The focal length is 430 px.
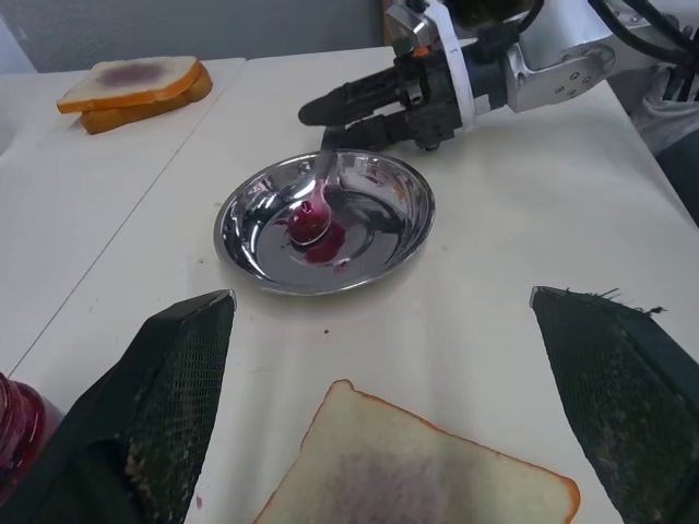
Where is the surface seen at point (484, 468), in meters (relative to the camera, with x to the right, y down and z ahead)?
(0.052, 0.079, 0.166)

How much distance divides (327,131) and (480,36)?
123mm

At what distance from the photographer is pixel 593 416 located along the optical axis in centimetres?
7.8

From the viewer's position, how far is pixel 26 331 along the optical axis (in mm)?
267

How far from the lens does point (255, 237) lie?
0.29 meters

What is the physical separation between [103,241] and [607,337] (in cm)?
33.9

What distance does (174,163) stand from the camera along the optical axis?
0.40m

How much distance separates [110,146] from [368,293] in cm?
34.0

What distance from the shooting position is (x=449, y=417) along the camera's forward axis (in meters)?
0.19

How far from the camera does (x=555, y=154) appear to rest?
0.32m

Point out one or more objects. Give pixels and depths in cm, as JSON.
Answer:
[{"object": "spoon", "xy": [315, 209], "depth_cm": 28.5}, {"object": "steel plate", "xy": [243, 209], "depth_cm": 29.2}]

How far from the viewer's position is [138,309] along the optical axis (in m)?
0.27

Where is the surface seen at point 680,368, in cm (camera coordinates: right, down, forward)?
(4.8, 1.5, 6.2)

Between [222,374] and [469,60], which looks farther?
[469,60]

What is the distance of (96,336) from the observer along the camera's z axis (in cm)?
25.6

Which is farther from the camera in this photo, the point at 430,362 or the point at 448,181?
the point at 448,181

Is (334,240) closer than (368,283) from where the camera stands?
No

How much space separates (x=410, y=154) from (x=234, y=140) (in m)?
0.17
